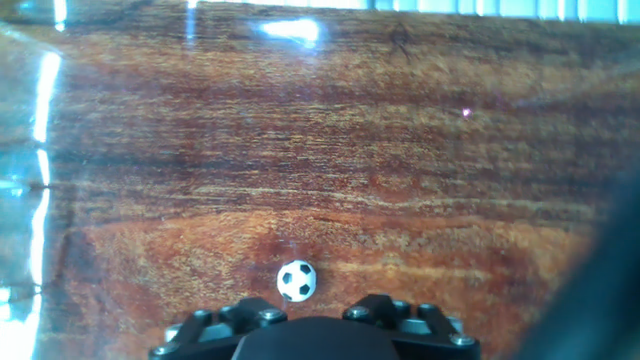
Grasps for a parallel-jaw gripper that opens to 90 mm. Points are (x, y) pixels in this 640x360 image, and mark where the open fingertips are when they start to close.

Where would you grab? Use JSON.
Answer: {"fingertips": [[267, 272], [327, 280]]}

